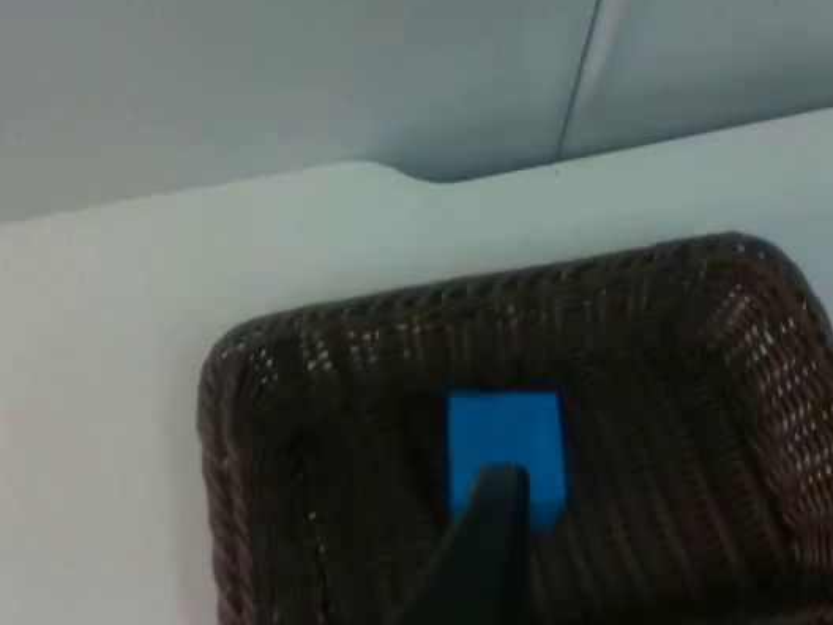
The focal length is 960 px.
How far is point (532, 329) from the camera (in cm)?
47.7
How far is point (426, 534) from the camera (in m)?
0.45
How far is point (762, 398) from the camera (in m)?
0.49
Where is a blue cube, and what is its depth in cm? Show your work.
Location: (502, 444)
Edges: (448, 460), (564, 460)
Apparent span = 564 - 448 = 116 px
Physical span ~ 5.0 cm
Depth = focal length * physical span / apparent span = 960 * 5.0 / 116 = 41.4 cm
